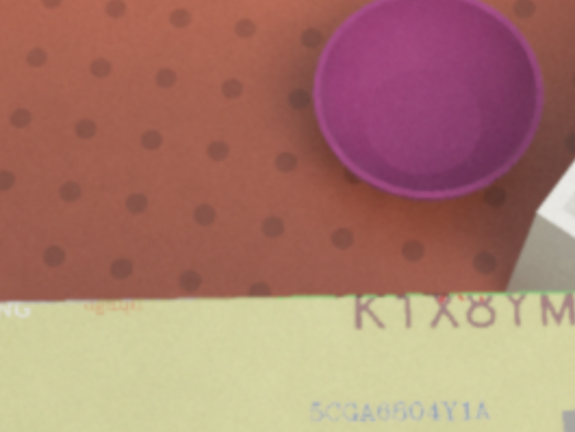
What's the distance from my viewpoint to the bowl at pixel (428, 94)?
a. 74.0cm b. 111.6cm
a
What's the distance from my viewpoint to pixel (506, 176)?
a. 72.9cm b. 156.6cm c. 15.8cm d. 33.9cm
a
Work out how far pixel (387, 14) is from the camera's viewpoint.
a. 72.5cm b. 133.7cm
a
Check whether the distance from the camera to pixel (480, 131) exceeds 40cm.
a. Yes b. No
a
